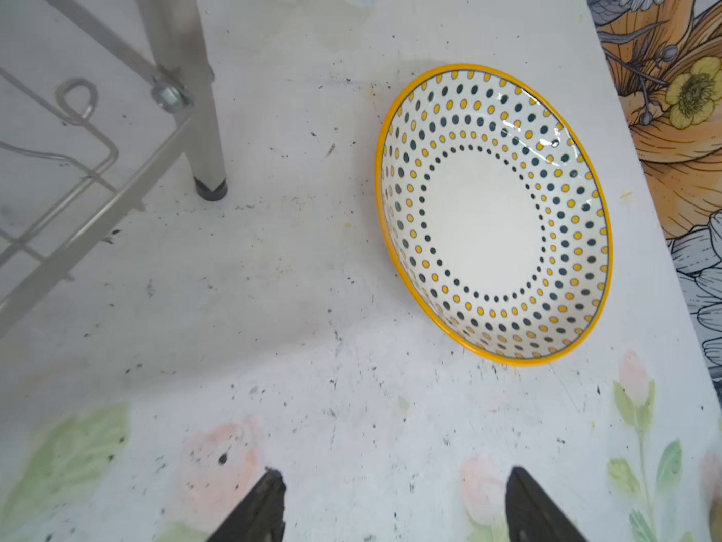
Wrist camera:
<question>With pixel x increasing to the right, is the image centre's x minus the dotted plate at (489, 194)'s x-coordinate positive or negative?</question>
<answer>negative</answer>
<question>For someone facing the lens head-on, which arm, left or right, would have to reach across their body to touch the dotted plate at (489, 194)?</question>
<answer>right</answer>
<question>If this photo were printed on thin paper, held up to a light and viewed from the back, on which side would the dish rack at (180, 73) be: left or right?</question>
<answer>right</answer>
